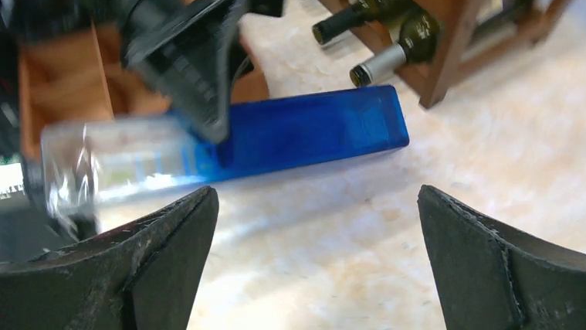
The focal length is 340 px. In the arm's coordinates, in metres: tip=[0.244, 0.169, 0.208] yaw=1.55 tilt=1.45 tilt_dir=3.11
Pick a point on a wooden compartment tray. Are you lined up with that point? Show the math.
Wooden compartment tray: at (78, 86)
Where the gripper would land if it went straight down: (309, 284)
Error right in the picture ≈ -0.288 m
Error up in the picture ≈ 0.218 m
Picture right, in the arm's axes = (cos(yaw), sin(yaw)) = (cos(1.55), sin(1.55)) = (0.021, 1.000)
Picture up, in the arm's axes = (-sin(yaw), cos(yaw)) = (-1.000, 0.021)
Move = error right × picture right + error up × picture up = -0.288 × (0.021, 1.000) + 0.218 × (-1.000, 0.021) = (-0.224, -0.283) m
Target = tip + move = (0.244, 0.169) + (-0.224, -0.283) = (0.020, -0.114) m
Length of the move = √((-0.224)² + (-0.283)²) = 0.361 m
Lined up (within 0.02 m)? 0.361 ≥ 0.02, so no
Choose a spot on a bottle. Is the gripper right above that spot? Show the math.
Bottle: at (414, 48)
Where the gripper would land if it went straight down: (309, 284)
Error right in the picture ≈ 0.121 m
Error up in the picture ≈ 0.259 m
Picture right, in the arm's axes = (cos(yaw), sin(yaw)) = (cos(1.55), sin(1.55)) = (0.021, 1.000)
Picture up, in the arm's axes = (-sin(yaw), cos(yaw)) = (-1.000, 0.021)
Move = error right × picture right + error up × picture up = 0.121 × (0.021, 1.000) + 0.259 × (-1.000, 0.021) = (-0.256, 0.126) m
Target = tip + move = (0.244, 0.169) + (-0.256, 0.126) = (-0.012, 0.295) m
Length of the move = √((-0.256)² + 0.126²) = 0.285 m
Lined up (within 0.02 m)? 0.285 ≥ 0.02, so no
